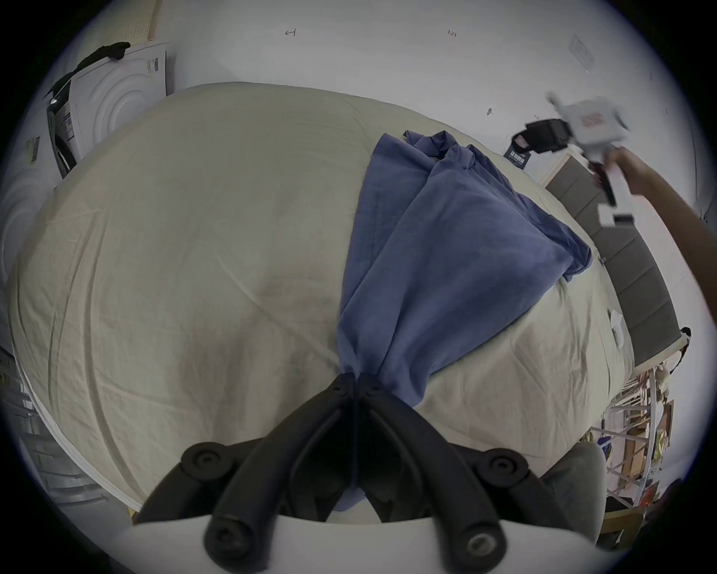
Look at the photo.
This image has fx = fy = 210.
### Where in the image can you see the shirt?
<445, 252>

### Locate the bed and estimate the distance from the camera (cm).
<175, 252>, 12.8 cm

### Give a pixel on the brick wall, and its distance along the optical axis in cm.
no brick wall in view

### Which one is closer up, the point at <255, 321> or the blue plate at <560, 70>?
no blue plate in this image

### dist the point at <362, 289> to the point at <284, 238>?
7.5 cm

